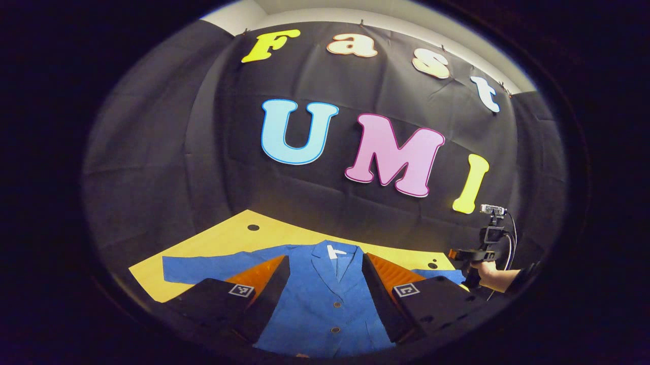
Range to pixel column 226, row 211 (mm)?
870

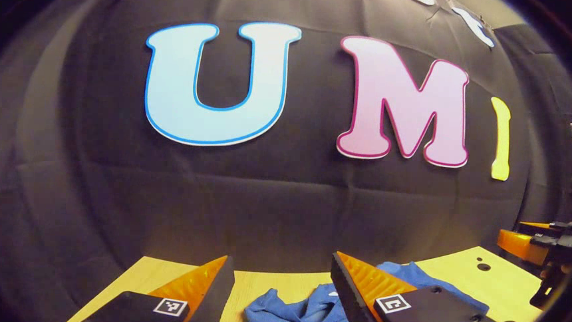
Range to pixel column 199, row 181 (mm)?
402

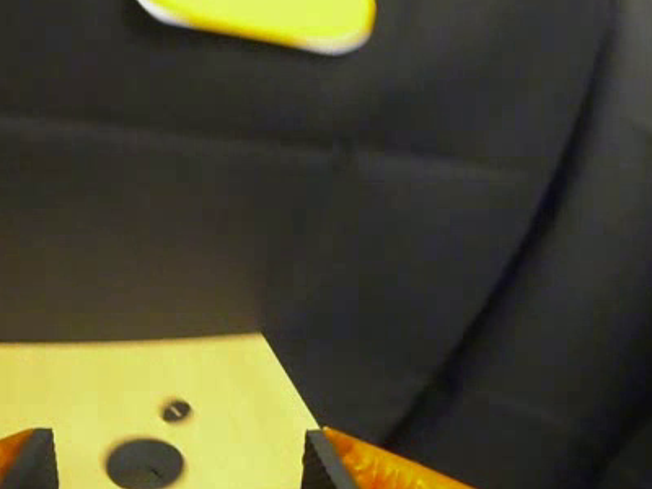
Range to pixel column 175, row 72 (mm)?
358

